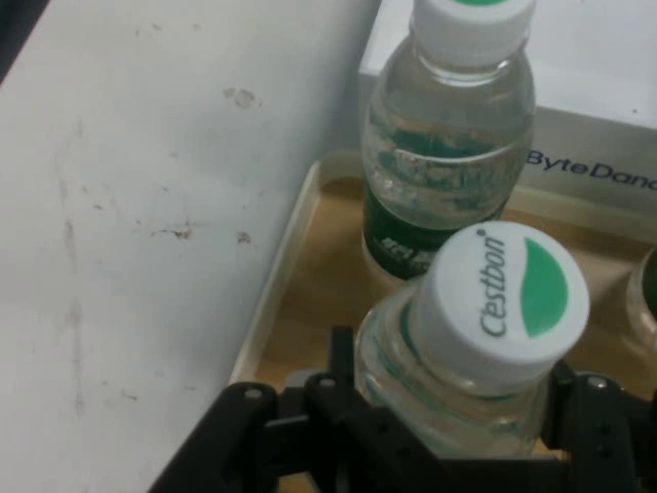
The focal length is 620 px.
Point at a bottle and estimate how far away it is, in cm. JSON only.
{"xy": [448, 130], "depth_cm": 19.9}
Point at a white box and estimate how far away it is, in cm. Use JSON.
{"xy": [591, 50], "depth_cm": 38.0}
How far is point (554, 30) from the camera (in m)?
0.388
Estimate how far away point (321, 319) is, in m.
0.323
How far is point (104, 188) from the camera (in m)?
0.367
